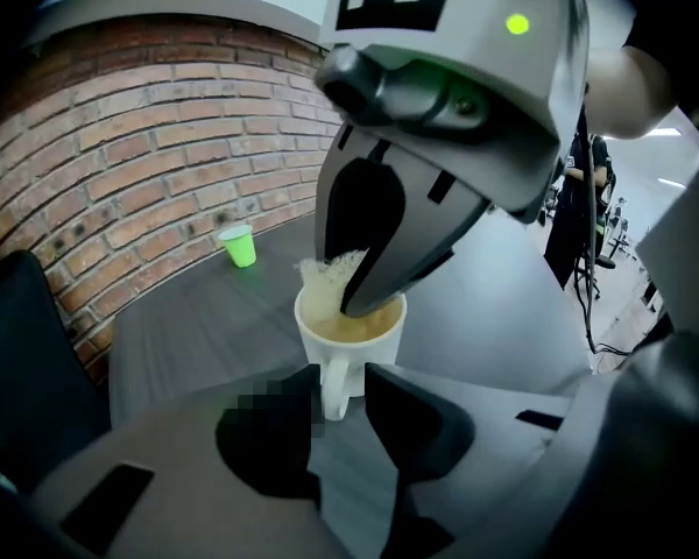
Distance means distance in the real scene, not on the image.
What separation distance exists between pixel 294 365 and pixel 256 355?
0.173 feet

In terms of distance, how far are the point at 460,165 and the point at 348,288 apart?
9.6 centimetres

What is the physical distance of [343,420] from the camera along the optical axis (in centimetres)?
13.9

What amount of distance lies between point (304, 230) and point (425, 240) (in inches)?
20.55

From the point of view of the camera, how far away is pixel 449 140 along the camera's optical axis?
6.5 cm

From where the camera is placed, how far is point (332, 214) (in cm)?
12.4

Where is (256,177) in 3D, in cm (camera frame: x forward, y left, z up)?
(47.8, 29.6, 32.9)

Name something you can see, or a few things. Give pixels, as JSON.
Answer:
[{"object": "white mug", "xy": [351, 328]}]

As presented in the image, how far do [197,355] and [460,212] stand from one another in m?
0.32

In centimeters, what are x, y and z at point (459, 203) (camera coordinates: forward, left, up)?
(7.2, -5.2, 3.6)

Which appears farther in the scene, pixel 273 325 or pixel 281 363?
pixel 273 325

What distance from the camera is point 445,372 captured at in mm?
169

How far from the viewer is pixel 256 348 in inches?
7.98

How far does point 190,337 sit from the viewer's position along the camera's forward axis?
8.26 inches

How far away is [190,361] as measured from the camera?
17.7 cm

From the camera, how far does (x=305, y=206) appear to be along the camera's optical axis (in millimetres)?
690

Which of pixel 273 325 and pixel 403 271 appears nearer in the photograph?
pixel 403 271

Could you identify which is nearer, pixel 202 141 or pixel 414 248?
pixel 414 248
